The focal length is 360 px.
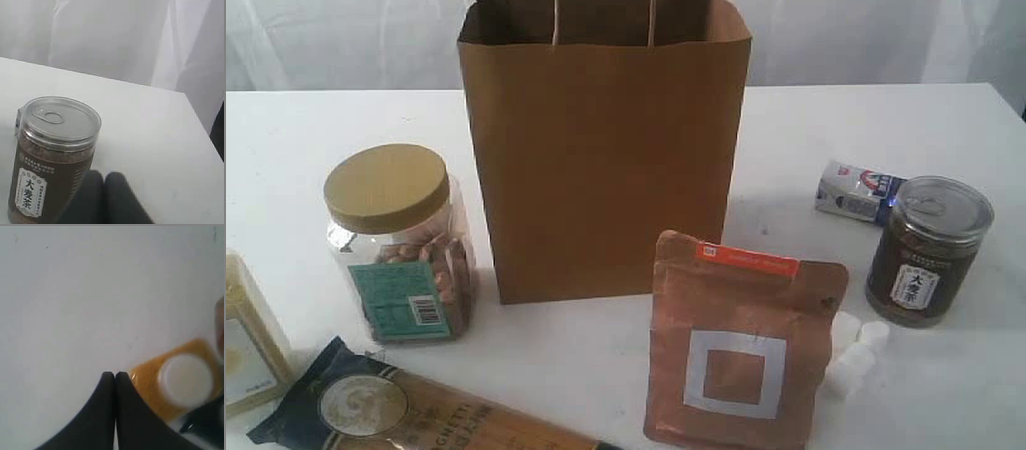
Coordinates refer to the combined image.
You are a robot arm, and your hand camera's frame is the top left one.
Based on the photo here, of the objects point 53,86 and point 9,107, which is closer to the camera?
point 9,107

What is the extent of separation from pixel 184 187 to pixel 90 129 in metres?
0.211

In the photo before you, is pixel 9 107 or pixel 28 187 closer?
pixel 28 187

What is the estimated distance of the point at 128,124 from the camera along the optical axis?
611mm

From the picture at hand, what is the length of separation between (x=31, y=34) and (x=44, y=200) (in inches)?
20.76

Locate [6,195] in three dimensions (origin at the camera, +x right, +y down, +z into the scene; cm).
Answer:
(-11.6, 9.2, 40.0)

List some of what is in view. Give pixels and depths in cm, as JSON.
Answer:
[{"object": "dark silver-lidded jar", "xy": [50, 161], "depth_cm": 31.3}]

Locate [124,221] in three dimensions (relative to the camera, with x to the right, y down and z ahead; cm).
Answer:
(0.3, 2.6, 8.6)

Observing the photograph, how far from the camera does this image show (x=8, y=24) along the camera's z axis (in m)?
0.770

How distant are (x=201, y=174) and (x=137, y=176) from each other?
0.338 ft

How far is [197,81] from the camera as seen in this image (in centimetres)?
84.9

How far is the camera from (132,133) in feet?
1.924

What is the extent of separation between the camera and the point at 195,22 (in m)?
0.785

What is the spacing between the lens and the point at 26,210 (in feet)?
1.126

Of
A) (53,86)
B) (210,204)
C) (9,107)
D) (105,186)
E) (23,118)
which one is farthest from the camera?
(53,86)

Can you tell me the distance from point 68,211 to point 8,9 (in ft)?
2.421

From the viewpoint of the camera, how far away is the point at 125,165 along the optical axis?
1.654 feet

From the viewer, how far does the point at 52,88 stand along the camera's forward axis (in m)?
0.667
